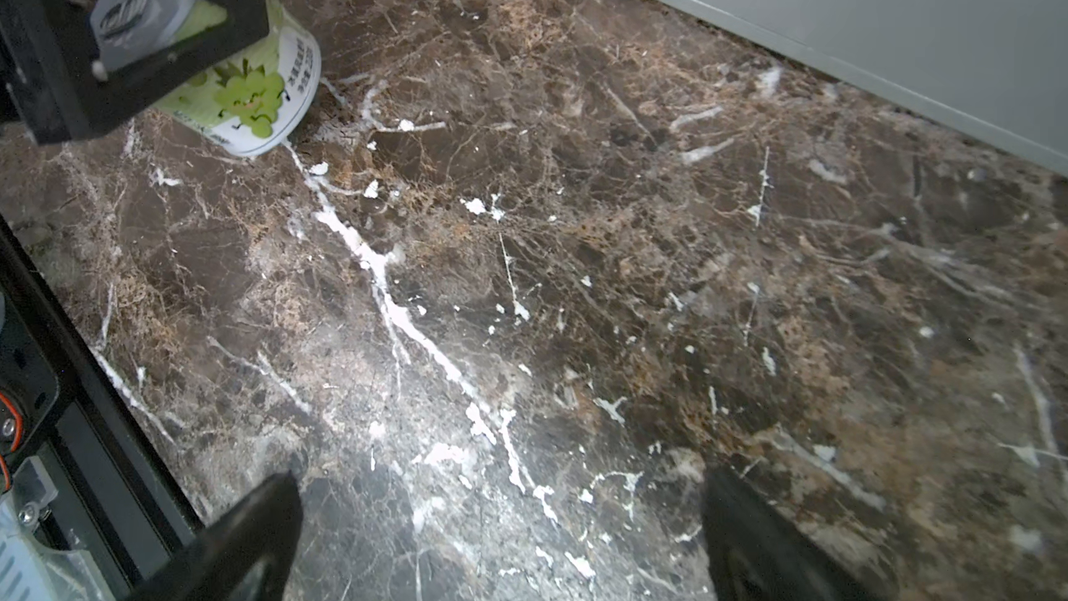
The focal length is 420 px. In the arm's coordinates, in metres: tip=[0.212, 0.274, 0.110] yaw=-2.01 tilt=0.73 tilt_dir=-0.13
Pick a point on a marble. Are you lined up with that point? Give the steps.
Marble: pixel (666, 261)
Going straight down, the gripper lands at: (553, 423)
Gap right in the image ~ 0.054 m
Gap up in the image ~ 0.066 m
Image right, in the arm's axes = (cos(yaw), sin(yaw)) = (cos(-2.01), sin(-2.01)) = (-0.425, -0.905)
Image up, in the arm's axes = (-sin(yaw), cos(yaw)) = (0.905, -0.425)
Move = gap right * image right + gap up * image up = 0.054 * (-0.425, -0.905) + 0.066 * (0.905, -0.425) = (0.037, -0.077) m
New position = tip + move = (0.212, 0.274) + (0.037, -0.077) = (0.249, 0.197) m
Distance to move = sqrt(0.037**2 + (-0.077)**2) = 0.085 m
Lined up (within 0.02 m)? 0.085 >= 0.02, so no
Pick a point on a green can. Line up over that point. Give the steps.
Green can: pixel (246, 101)
Going straight down, the gripper lands at: (553, 423)
Gap right in the image ~ -0.124 m
Gap up in the image ~ 0.132 m
Image right, in the arm's axes = (cos(yaw), sin(yaw)) = (cos(-2.01), sin(-2.01)) = (-0.425, -0.905)
Image up, in the arm's axes = (-sin(yaw), cos(yaw)) = (0.905, -0.425)
Move = gap right * image right + gap up * image up = -0.124 * (-0.425, -0.905) + 0.132 * (0.905, -0.425) = (0.172, 0.056) m
New position = tip + move = (0.212, 0.274) + (0.172, 0.056) = (0.384, 0.330) m
Distance to move = sqrt(0.172**2 + 0.056**2) = 0.181 m
Already lined up (within 0.02 m)? 0.181 >= 0.02, so no
